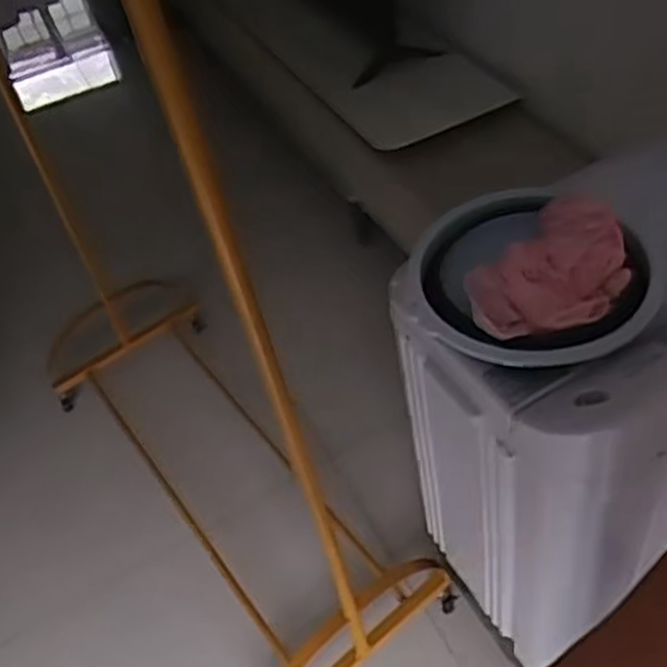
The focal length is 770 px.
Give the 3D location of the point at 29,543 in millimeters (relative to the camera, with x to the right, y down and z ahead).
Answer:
(-656, 446, 1805)

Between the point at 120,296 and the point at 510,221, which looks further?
the point at 120,296

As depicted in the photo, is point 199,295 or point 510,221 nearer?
point 510,221

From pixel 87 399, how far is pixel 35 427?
0.130 m

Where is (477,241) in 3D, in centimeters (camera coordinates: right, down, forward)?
(18.0, -11.6, 94.8)

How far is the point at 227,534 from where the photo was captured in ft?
5.425

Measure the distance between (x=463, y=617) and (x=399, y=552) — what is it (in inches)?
6.64

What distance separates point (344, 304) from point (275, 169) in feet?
1.459

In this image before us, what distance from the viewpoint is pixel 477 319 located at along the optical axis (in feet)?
2.774

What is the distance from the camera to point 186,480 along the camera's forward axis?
1.678m

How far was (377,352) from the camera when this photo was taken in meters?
2.221

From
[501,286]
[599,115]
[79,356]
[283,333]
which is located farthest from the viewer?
[283,333]

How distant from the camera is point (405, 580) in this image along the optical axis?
4.638ft

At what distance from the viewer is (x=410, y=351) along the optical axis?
0.981 metres

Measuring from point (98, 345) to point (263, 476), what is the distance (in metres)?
0.494

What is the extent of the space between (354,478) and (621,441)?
3.507 ft

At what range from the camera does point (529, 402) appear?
802 millimetres

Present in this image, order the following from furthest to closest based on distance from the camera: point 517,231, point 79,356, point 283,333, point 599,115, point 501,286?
1. point 283,333
2. point 79,356
3. point 599,115
4. point 517,231
5. point 501,286

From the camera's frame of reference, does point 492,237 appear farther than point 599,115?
No

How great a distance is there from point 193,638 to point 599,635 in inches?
53.67

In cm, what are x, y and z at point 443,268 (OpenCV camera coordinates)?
(13.6, -8.2, 94.5)

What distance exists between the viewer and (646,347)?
0.792 metres

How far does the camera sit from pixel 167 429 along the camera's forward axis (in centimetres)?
173.1
